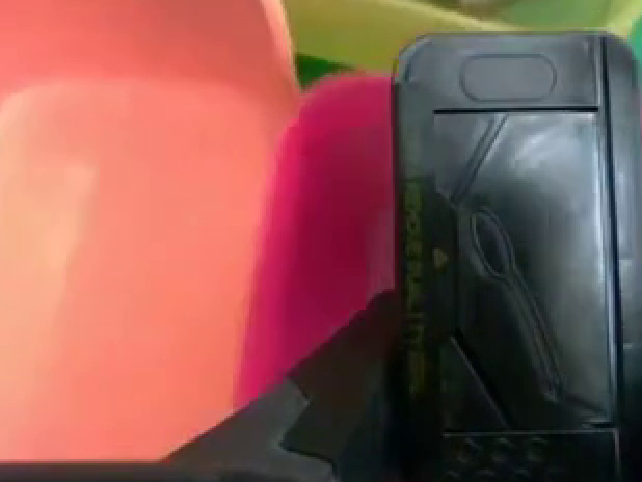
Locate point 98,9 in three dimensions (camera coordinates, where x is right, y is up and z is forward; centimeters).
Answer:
(-6.1, 6.5, 19.7)

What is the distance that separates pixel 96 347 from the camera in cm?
22.4

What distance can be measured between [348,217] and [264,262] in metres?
0.038

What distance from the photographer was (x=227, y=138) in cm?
22.3

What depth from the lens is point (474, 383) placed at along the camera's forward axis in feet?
0.256

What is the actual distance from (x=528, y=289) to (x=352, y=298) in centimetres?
11.0

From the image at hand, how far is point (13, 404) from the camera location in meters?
0.228

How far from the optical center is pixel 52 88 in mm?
242

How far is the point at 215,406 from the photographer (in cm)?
21.0

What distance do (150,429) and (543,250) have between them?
0.544 ft

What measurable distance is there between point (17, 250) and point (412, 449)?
0.192m

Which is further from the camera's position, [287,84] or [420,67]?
[287,84]

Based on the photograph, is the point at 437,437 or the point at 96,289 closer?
the point at 437,437

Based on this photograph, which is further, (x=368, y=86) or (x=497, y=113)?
(x=368, y=86)

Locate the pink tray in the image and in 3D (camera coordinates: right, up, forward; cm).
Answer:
(327,244), at (0.2, -0.1, 16.9)

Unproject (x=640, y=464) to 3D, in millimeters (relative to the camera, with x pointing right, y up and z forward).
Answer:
(37, -26, 75)

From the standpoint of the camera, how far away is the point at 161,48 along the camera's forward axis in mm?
209

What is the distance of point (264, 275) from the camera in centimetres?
14.7
